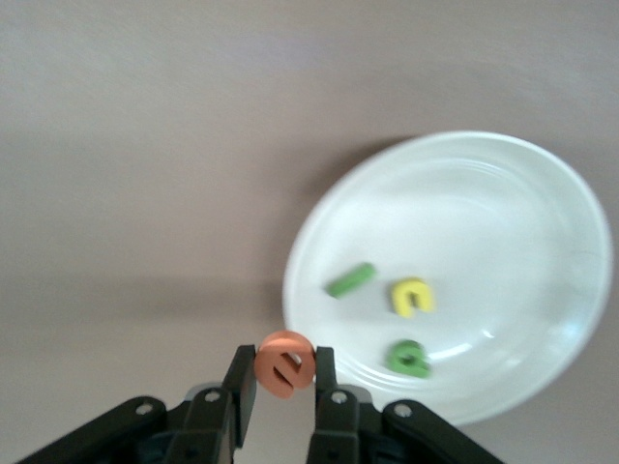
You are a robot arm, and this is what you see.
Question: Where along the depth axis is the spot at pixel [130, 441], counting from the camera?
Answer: 98mm

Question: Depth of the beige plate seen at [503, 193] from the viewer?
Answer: 226mm

